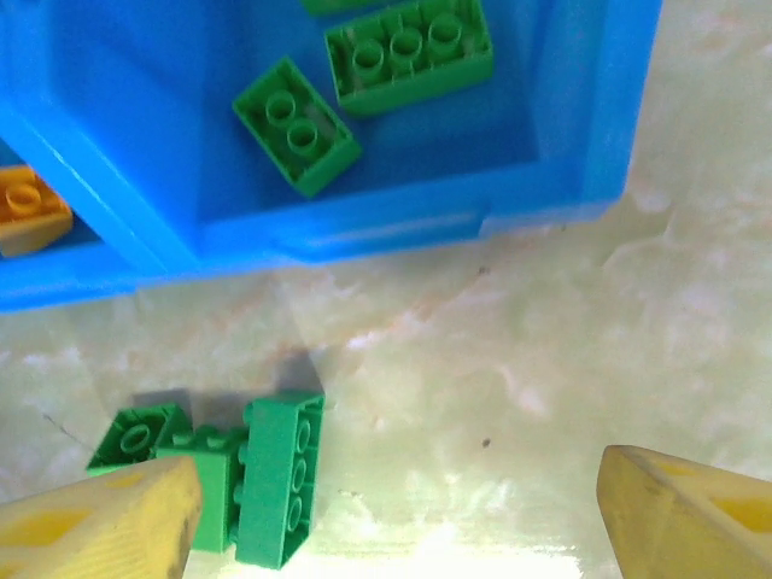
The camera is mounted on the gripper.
Question: If someone named the wrong side of the orange lego located at [36, 216] for the green brick located at [280, 455] from the camera's view, which side would the error say: right or left? Return JSON.
Answer: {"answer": "left"}

Question: In a left-right flipped copy of this picture, which side would the green brick located at [280, 455] be on relative to the long green lego located at [133, 439], right or left? Return JSON.
Answer: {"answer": "left"}

Question: Scanning this photo from top to bottom, which do you reach first, the orange lego located at [36, 216] or the long green lego located at [133, 439]? Return JSON.
Answer: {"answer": "the orange lego"}

